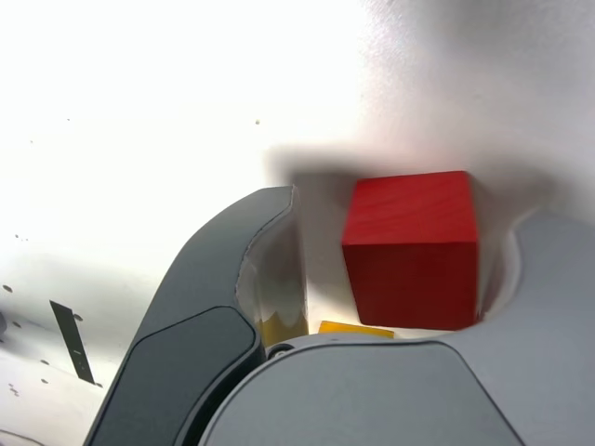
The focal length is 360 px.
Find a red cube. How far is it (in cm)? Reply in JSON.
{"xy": [415, 249], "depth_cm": 10.9}
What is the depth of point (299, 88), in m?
0.13
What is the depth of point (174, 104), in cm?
14.7
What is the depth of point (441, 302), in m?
0.12
